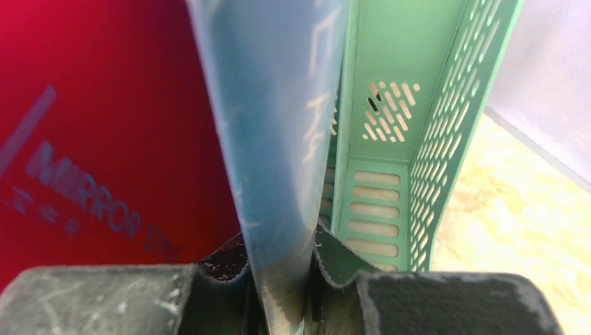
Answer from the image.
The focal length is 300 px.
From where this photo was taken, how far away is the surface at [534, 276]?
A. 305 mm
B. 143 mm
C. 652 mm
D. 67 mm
A
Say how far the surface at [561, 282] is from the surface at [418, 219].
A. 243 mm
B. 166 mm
B
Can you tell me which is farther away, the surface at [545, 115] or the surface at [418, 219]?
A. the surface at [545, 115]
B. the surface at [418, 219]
A
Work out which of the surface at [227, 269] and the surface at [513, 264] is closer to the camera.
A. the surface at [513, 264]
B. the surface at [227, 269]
B
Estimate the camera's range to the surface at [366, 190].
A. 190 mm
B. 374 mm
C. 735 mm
B
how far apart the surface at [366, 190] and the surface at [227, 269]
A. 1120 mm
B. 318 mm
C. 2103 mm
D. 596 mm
B
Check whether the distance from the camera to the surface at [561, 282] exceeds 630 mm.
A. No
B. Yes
A
